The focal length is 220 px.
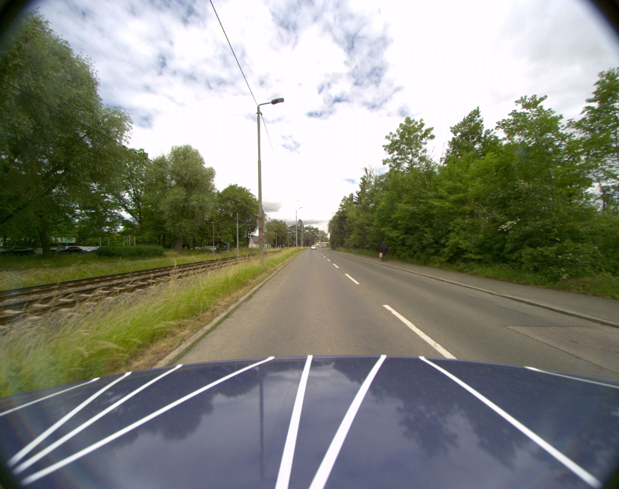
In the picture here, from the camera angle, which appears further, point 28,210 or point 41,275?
point 28,210

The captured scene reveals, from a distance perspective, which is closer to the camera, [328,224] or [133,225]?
[133,225]

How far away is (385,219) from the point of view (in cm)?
2492

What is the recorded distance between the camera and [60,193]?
1547 centimetres

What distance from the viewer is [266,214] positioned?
64144 mm

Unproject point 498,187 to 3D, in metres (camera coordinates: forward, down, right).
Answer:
(8.91, -2.44, 7.69)

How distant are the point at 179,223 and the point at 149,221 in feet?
48.7

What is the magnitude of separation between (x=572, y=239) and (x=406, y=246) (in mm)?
10382

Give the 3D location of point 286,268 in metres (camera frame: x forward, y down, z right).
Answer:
(15.11, 1.51, -1.69)

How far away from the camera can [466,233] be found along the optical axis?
36.2 ft

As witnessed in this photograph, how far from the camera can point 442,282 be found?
29.9ft

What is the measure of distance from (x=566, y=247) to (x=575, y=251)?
2.99 ft

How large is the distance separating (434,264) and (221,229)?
44494 mm

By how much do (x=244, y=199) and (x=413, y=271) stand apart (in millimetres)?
44488

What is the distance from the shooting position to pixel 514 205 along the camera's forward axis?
830 centimetres

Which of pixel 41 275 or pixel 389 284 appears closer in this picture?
pixel 389 284

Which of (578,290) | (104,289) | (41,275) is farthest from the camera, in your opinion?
(41,275)

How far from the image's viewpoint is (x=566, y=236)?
7.26 metres

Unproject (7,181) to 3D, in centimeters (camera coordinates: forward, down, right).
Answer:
(1594, -477, -2221)

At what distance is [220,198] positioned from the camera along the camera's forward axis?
49205 mm

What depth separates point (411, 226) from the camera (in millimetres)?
16008

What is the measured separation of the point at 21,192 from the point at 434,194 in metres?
28.3

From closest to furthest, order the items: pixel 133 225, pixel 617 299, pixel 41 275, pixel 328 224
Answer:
pixel 617 299 < pixel 41 275 < pixel 133 225 < pixel 328 224
